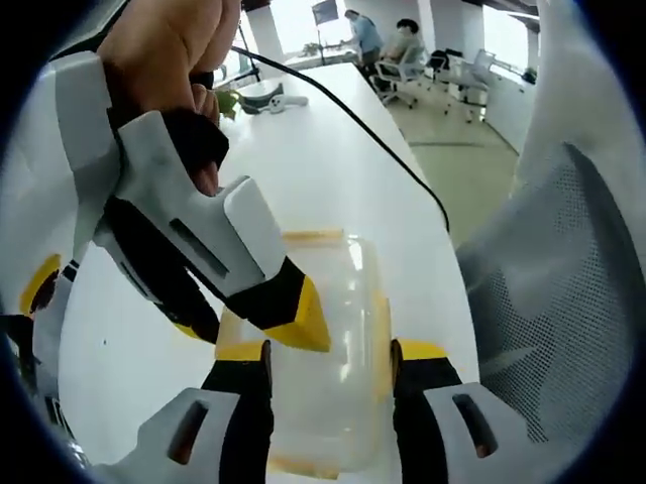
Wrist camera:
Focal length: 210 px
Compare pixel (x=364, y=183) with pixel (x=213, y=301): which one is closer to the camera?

pixel (x=213, y=301)

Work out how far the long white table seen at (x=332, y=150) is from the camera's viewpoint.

382 mm

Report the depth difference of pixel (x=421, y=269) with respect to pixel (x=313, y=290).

115 mm

